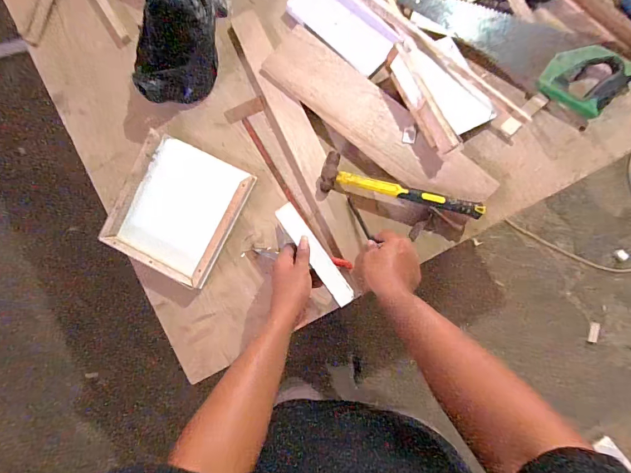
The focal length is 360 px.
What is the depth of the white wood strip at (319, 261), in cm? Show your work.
Edges: (280, 207), (349, 302)
Physical size across the line of sight ≈ 19.3 cm
Size in pixels = √((349 − 280)² + (302 − 207)²) = 117 px
Depth = focal length × physical size ÷ size in pixels = 360 × 19.3 ÷ 117 = 59.4 cm
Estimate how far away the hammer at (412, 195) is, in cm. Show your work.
Edges: (324, 163), (479, 218)
Physical size across the line of sight ≈ 30.0 cm
Size in pixels = √((479 − 324)² + (218 − 163)²) = 164 px
Depth = focal length × physical size ÷ size in pixels = 360 × 30.0 ÷ 164 = 65.9 cm
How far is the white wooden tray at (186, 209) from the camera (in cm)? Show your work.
Edges: (206, 152), (149, 267)
Physical size across the line of sight ≈ 24.5 cm
Size in pixels = √((206 − 149)² + (267 − 152)²) = 128 px
Depth = focal length × physical size ÷ size in pixels = 360 × 24.5 ÷ 128 = 68.9 cm
